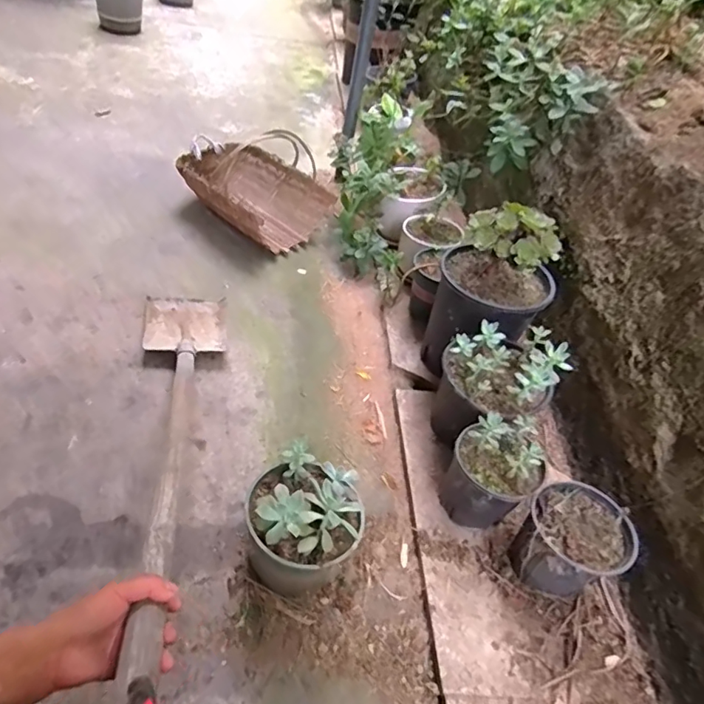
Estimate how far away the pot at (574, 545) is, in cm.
88.3
